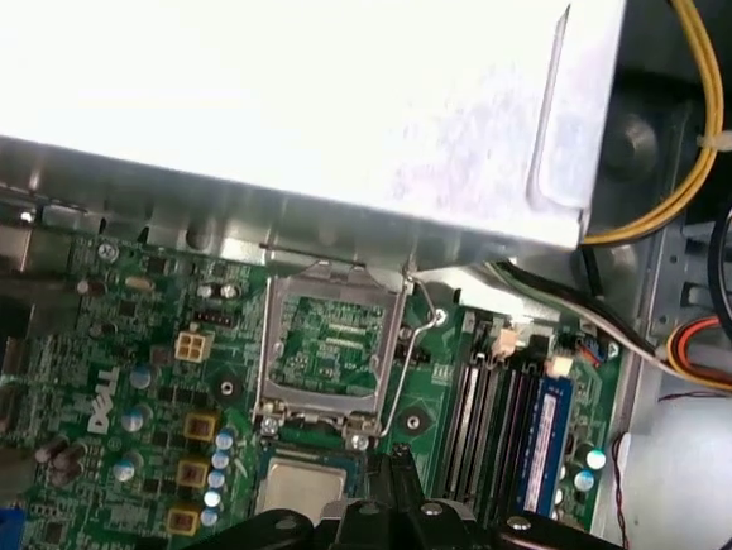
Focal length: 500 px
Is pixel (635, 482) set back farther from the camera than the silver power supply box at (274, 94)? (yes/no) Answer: Yes.
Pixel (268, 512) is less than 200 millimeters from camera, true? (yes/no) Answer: Yes.
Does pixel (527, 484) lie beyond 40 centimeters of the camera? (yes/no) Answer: No.
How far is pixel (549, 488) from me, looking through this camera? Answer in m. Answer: ~0.172 meters.
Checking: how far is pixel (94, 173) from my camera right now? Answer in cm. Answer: ~7.8 centimeters.
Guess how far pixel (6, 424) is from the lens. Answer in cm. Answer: ~18.8 centimeters.
